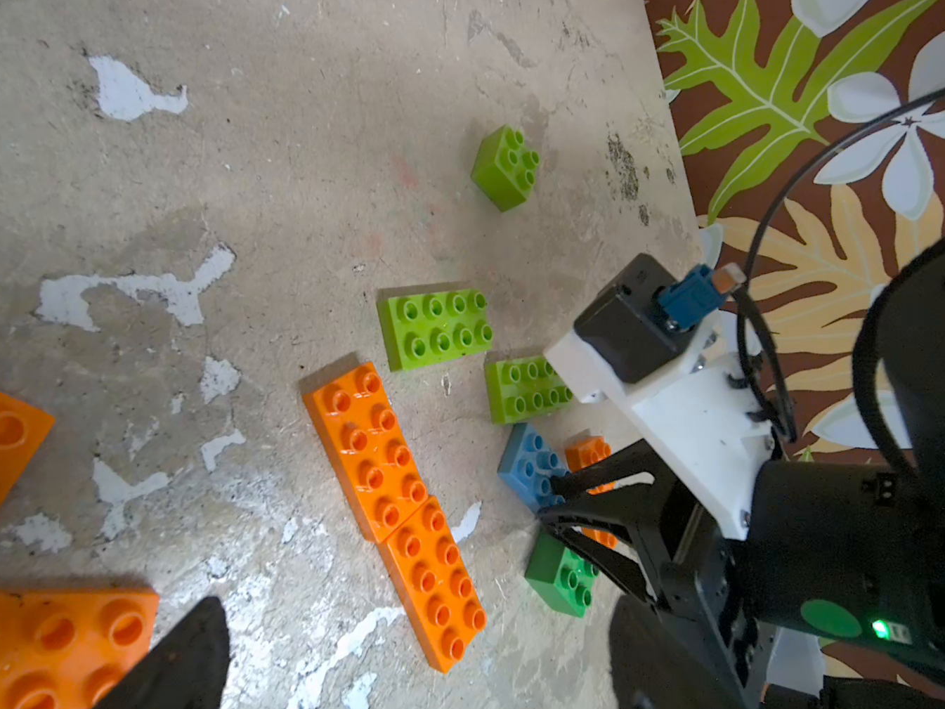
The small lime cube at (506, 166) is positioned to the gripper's right.
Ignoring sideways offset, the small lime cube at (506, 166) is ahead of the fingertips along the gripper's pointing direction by 22.2 cm.
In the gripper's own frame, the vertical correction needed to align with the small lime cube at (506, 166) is 5.8 cm up.
